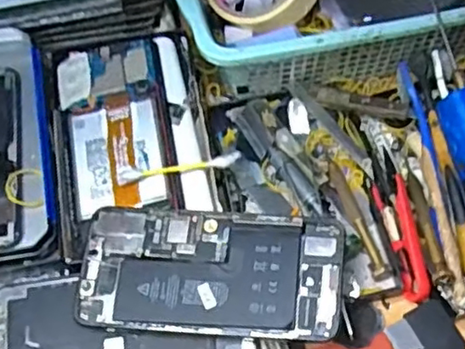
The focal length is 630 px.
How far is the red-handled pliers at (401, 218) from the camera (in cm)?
41.6
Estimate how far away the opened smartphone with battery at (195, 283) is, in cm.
37.6
